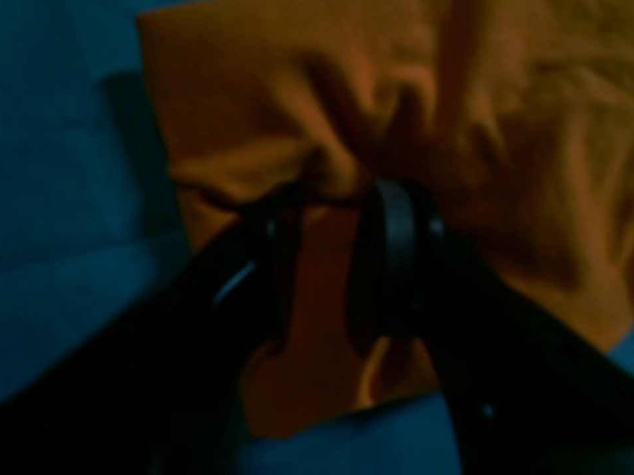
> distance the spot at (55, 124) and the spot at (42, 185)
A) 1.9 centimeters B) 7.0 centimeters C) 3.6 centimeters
A
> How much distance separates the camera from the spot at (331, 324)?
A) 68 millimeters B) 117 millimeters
B
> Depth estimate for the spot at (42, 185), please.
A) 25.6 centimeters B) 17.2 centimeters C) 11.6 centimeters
C
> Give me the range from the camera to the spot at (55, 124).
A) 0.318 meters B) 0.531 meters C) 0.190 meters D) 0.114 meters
D
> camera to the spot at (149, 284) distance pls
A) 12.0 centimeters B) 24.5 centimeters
A
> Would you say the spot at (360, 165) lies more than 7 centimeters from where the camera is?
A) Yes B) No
A
